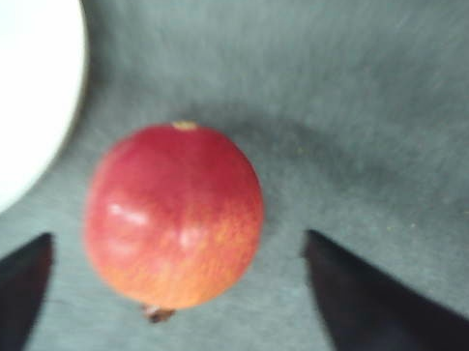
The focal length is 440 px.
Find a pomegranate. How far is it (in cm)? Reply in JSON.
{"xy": [173, 217], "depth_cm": 15.6}
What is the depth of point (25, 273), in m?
0.104
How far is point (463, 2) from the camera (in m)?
0.196
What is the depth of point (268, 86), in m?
0.221
